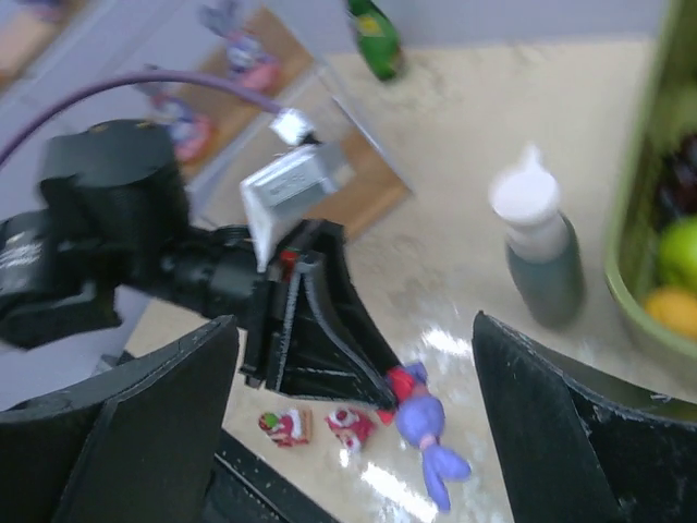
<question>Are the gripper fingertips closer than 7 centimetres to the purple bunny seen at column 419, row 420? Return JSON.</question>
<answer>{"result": false}</answer>
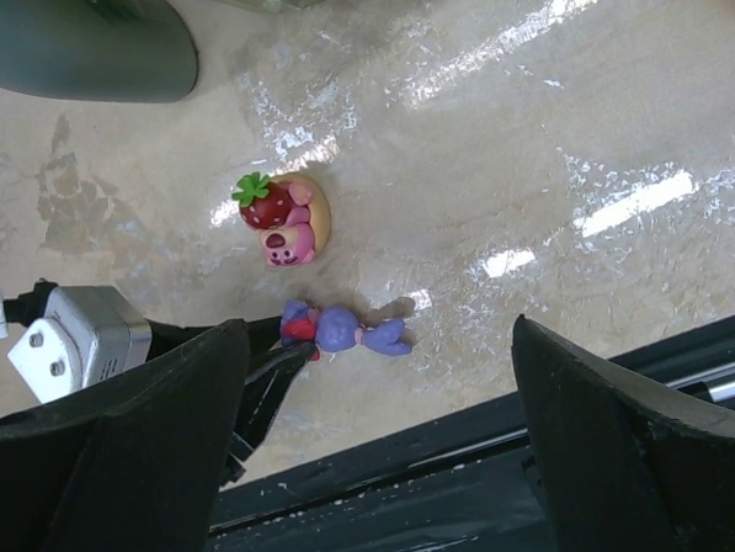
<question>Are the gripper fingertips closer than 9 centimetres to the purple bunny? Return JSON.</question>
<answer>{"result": false}</answer>
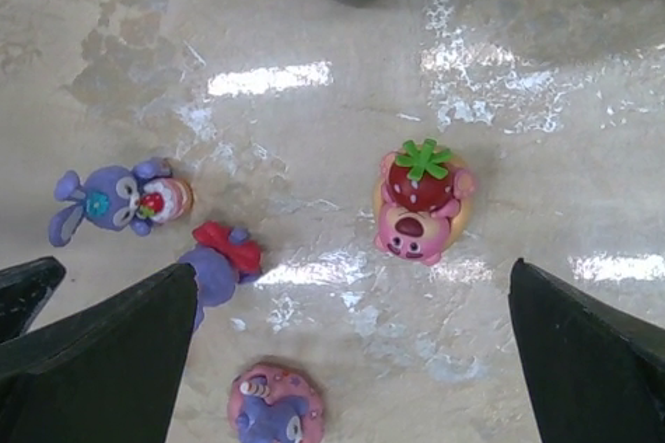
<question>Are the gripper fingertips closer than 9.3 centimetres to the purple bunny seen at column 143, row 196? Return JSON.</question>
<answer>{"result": false}</answer>
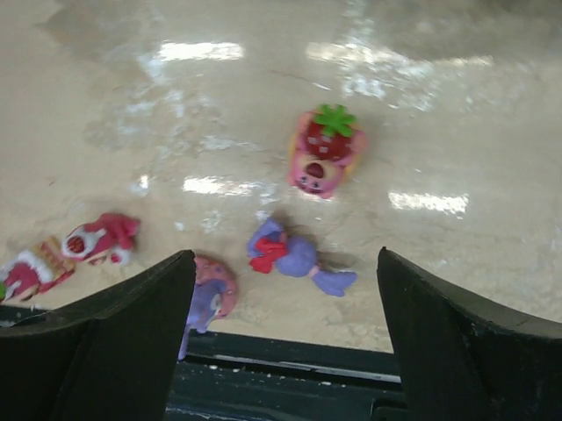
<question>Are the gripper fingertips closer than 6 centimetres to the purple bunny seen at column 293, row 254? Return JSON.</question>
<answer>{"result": false}</answer>
